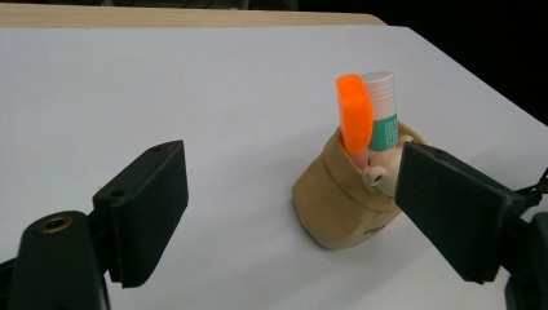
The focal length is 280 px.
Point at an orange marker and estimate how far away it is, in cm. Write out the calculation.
Position in the image: (354, 102)
Opposite edges: (340, 122), (372, 120)
Apparent size = √((372 − 340)² + (122 − 120)²) = 32 px
True size ≈ 1.8 cm
Depth = focal length × true size ÷ apparent size = 280 × 1.8 ÷ 32 = 15.8 cm
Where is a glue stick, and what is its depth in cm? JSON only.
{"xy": [378, 80], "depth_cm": 17.1}
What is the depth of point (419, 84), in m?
0.435
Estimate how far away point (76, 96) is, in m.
0.250
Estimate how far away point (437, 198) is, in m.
0.085
